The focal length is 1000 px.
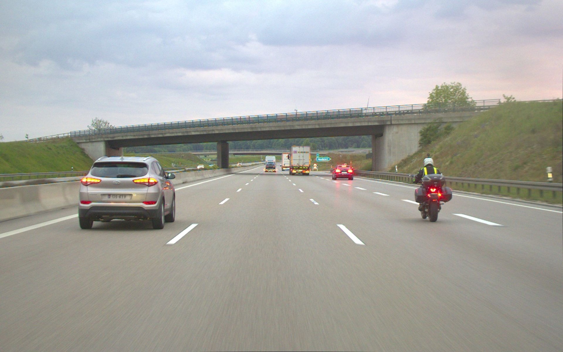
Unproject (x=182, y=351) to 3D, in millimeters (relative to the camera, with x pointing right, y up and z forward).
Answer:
(-810, -1485, 8401)

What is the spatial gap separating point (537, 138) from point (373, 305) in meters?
62.6

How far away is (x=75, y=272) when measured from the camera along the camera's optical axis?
47.6 ft

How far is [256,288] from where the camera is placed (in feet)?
41.5

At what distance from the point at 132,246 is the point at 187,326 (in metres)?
9.53

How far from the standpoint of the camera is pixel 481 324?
32.6ft

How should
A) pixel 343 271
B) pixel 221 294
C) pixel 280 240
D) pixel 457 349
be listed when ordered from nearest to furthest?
pixel 457 349
pixel 221 294
pixel 343 271
pixel 280 240

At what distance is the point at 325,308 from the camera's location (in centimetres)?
1097

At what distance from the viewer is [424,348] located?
8612 millimetres

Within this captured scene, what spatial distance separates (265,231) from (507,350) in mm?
14770

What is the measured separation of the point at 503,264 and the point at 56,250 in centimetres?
787

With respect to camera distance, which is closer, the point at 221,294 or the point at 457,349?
the point at 457,349

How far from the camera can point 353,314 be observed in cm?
1052

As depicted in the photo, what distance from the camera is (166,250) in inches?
717

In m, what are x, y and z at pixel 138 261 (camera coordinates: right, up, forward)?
(-2.26, -1.42, 16.10)

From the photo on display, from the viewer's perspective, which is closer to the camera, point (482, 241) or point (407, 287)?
point (407, 287)

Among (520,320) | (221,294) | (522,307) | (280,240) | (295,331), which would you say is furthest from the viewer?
(280,240)

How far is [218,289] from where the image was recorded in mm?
12571

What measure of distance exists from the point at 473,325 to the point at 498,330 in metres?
0.30

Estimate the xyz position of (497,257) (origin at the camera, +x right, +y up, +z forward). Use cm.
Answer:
(368, -143, 1702)

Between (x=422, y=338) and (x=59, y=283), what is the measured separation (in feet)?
19.5

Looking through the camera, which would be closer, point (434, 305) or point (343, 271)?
point (434, 305)

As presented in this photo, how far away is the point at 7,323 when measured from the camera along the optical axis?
9883mm
